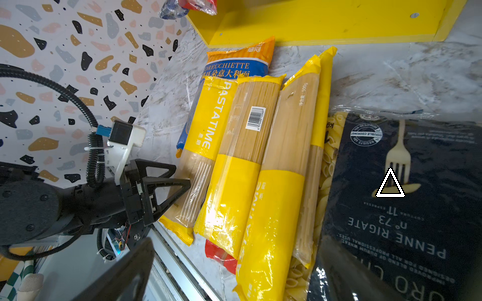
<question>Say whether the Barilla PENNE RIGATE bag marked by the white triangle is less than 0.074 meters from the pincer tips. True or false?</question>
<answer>False</answer>
